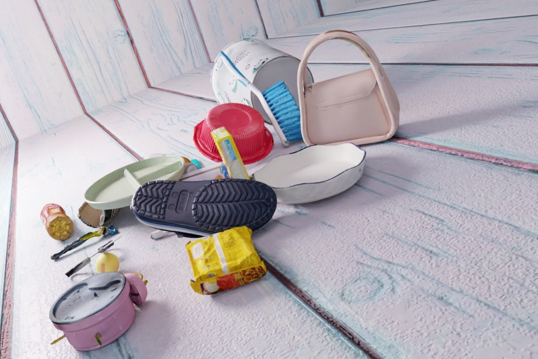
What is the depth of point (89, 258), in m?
0.929
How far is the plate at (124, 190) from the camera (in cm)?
112.5
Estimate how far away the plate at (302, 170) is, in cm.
95.4
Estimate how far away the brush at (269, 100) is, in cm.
126.0
